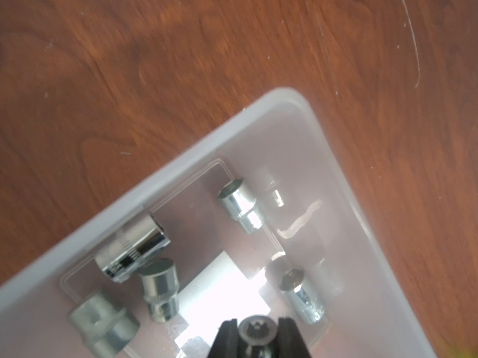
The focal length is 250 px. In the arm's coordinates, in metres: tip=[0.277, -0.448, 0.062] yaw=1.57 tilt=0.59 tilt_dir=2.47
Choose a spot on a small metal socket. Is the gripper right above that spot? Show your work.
Small metal socket: at (106, 325)
Where the gripper would land: (230, 284)
Gap right in the image ≈ -0.056 m
Gap up in the image ≈ -0.003 m
Image right, in the arm's axes = (cos(yaw), sin(yaw)) = (cos(1.57), sin(1.57)) = (0.001, 1.000)
Image up, in the arm's axes = (-sin(yaw), cos(yaw)) = (-1.000, 0.001)
Move = gap right · image right + gap up · image up = -0.056 · (0.001, 1.000) + (-0.003) · (-1.000, 0.001) = (0.003, -0.056) m
New position = tip + move = (0.277, -0.448) + (0.003, -0.056) = (0.280, -0.504) m
Length of the move = √(0.003² + (-0.056)²) = 0.056 m
Lined up (within 0.02 m)? 0.056 ≥ 0.02, so no
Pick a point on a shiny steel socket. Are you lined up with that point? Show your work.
Shiny steel socket: at (239, 201)
Where the gripper would land: (230, 284)
Gap right in the image ≈ 0.002 m
Gap up in the image ≈ 0.043 m
Image right, in the arm's axes = (cos(yaw), sin(yaw)) = (cos(1.57), sin(1.57)) = (0.001, 1.000)
Image up, in the arm's axes = (-sin(yaw), cos(yaw)) = (-1.000, 0.001)
Move = gap right · image right + gap up · image up = 0.002 · (0.001, 1.000) + 0.043 · (-1.000, 0.001) = (-0.043, 0.002) m
New position = tip + move = (0.277, -0.448) + (-0.043, 0.002) = (0.234, -0.446) m
Length of the move = √((-0.043)² + 0.002²) = 0.043 m
Lined up (within 0.02 m)? 0.043 ≥ 0.02, so no
